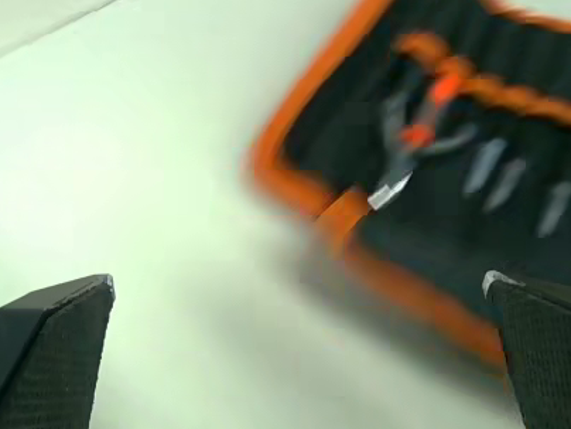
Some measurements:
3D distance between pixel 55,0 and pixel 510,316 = 0.246m
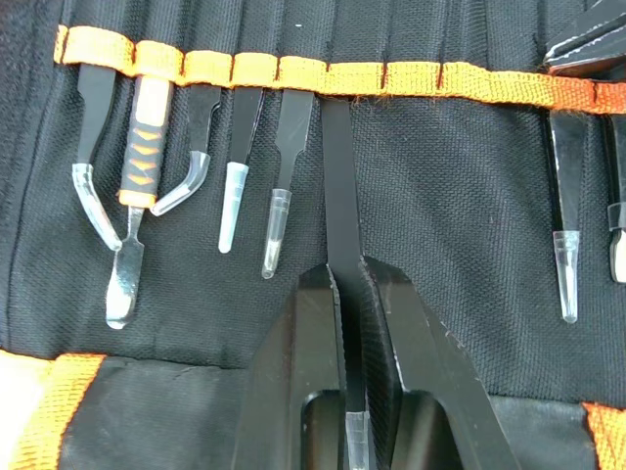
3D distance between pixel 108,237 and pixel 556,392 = 0.129m
